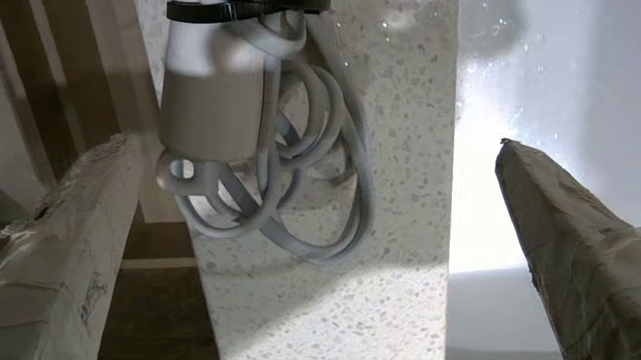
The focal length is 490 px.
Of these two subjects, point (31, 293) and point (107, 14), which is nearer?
point (31, 293)

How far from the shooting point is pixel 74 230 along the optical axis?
86 mm

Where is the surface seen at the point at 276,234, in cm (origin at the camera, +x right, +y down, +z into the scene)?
(-1.7, 2.1, 18.8)

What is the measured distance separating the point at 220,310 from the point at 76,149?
21.16 inches

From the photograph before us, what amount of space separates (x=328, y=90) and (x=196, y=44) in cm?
5.7

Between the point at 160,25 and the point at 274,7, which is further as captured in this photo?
the point at 160,25

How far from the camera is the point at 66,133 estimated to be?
67.2 cm

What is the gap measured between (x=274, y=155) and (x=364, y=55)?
0.209ft

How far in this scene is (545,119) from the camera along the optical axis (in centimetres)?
35.4

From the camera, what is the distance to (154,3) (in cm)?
19.4

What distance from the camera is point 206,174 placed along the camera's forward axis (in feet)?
0.563

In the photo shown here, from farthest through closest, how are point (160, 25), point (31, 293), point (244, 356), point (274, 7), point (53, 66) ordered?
point (53, 66) → point (244, 356) → point (160, 25) → point (274, 7) → point (31, 293)

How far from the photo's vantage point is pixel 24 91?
0.595 metres

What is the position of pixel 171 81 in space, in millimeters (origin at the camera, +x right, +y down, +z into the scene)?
(-49, -32, 158)

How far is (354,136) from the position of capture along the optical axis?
0.688 feet

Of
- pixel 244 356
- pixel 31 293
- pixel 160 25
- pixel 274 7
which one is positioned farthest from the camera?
pixel 244 356

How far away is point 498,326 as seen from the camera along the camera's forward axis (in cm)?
34.1

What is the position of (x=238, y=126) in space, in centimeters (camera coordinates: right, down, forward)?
(-2.8, -1.8, 16.3)

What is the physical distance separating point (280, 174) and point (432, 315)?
0.134 m

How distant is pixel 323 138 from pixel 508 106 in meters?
0.208

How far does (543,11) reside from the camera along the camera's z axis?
332 millimetres

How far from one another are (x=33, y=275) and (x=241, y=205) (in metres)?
0.106

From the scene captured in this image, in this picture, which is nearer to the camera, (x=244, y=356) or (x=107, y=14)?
(x=244, y=356)
